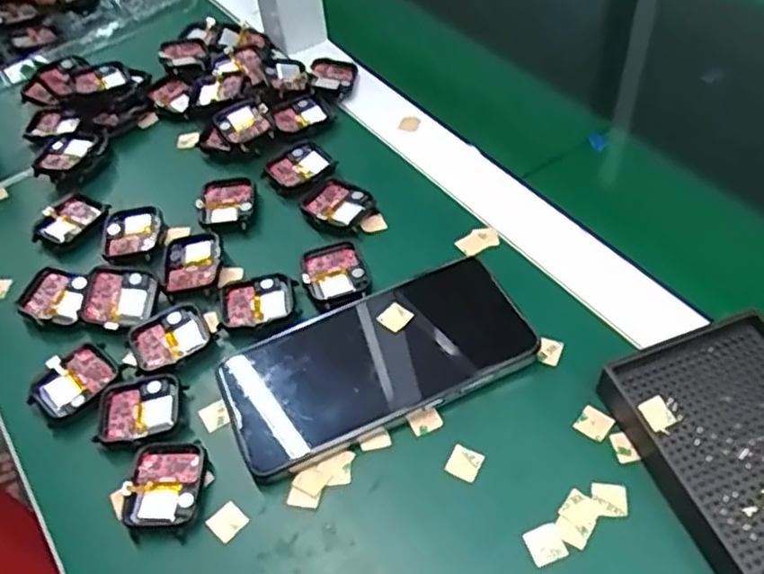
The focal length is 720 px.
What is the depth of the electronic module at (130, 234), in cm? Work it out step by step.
Edges: (102, 234), (164, 234)
Physical span ≈ 4.0 cm
Apparent span = 164 − 102 = 62 px
Depth = focal length × physical span / apparent span = 720 × 4.0 / 62 = 46.5 cm
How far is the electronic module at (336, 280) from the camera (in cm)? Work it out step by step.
Edges: (303, 286), (363, 262)
Physical span ≈ 3.9 cm
Apparent span = √((363 − 303)² + (286 − 262)²) = 65 px
Depth = focal length × physical span / apparent span = 720 × 3.9 / 65 = 43.2 cm
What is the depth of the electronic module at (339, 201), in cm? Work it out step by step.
Edges: (300, 204), (375, 204)
Physical span ≈ 4.9 cm
Apparent span = 375 − 300 = 75 px
Depth = focal length × physical span / apparent span = 720 × 4.9 / 75 = 47.0 cm
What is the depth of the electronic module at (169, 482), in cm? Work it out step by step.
Edges: (164, 443), (164, 528)
Physical span ≈ 4.2 cm
Apparent span = 528 − 443 = 85 px
Depth = focal length × physical span / apparent span = 720 × 4.2 / 85 = 35.6 cm
